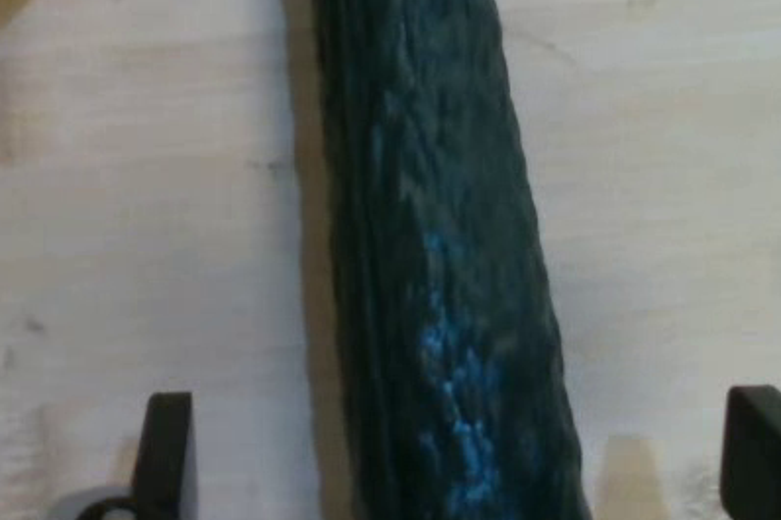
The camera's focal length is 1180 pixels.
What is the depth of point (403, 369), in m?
0.198
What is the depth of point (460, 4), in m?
0.218
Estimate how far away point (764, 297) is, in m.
0.240
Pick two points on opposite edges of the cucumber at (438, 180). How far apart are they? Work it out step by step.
True size ≈ 3.5 cm
Endpoints: (332, 195), (524, 168)
Apparent size = sqrt((524 - 332)^2 + (195 - 168)^2) = 194 px
